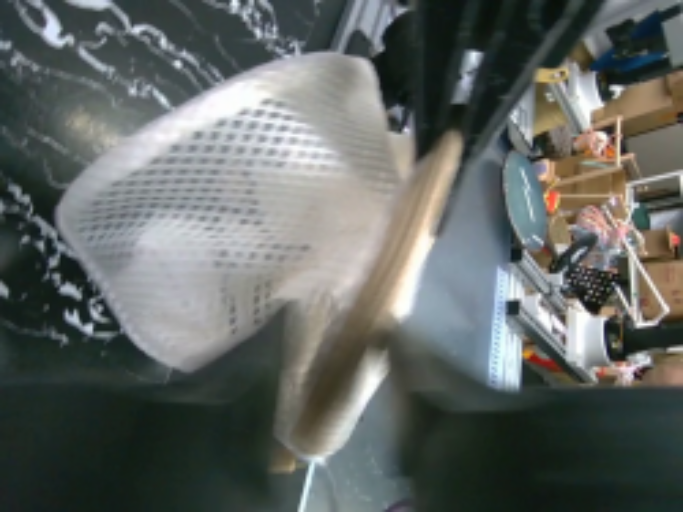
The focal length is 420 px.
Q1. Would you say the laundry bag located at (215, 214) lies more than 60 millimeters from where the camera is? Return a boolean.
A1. true

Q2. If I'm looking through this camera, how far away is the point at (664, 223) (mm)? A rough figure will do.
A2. 3282 millimeters

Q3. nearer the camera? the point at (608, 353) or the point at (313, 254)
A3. the point at (313, 254)

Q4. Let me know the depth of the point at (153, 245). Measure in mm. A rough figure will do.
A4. 151 millimeters

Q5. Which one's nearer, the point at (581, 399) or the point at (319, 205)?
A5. the point at (581, 399)

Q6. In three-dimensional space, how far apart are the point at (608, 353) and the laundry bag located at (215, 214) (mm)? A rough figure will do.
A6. 962 millimeters

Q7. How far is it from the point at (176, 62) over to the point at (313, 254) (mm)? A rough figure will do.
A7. 305 millimeters

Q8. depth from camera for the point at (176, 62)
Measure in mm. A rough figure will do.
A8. 363 millimeters

